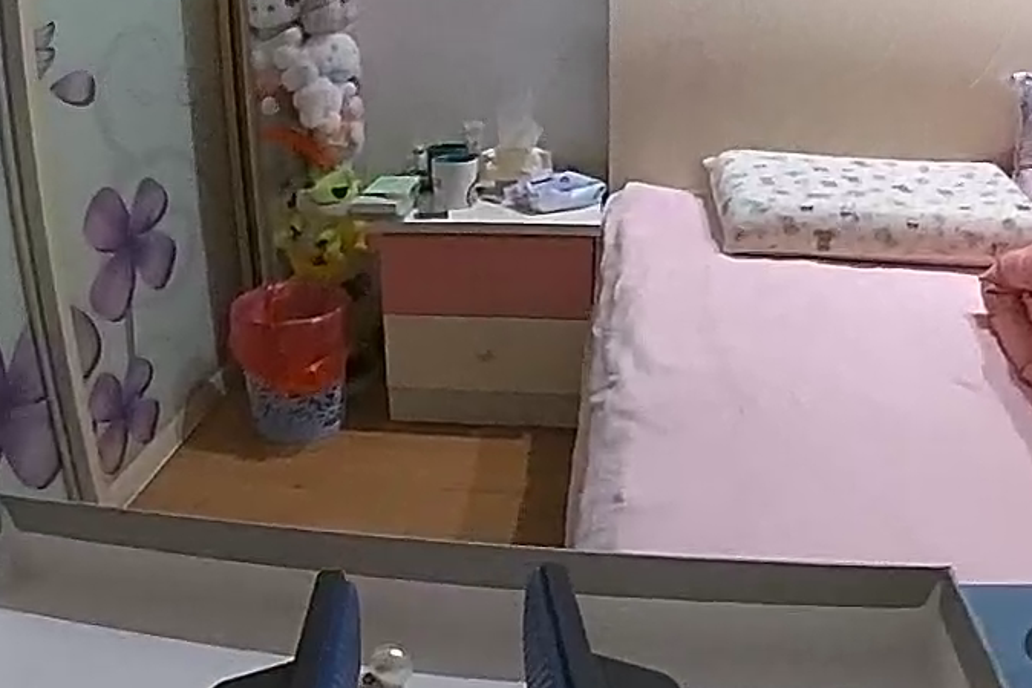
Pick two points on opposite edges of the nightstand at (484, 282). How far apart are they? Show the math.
True span ≈ 47.4 cm
Endpoints: (478, 425), (488, 203)
Apparent span = √((488 − 478)² + (425 − 203)²) = 222 px
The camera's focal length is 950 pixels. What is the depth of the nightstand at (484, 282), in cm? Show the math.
Distance = focal length × true span / apparent span = 950 × 47.4 / 222 = 202.8 cm
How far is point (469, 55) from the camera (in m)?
2.09
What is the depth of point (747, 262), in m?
1.59
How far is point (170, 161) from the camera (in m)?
1.93
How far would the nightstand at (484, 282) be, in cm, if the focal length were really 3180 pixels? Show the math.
Distance = focal length × true span / apparent span = 3180 × 47.4 / 222 = 679.0 cm
